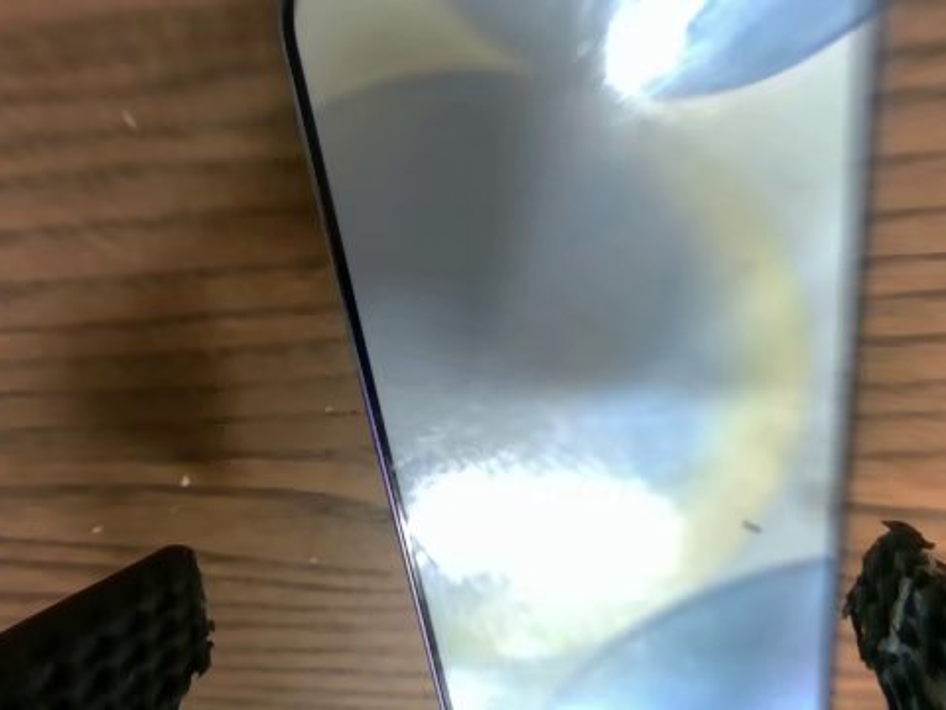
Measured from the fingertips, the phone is 1.5 in away.
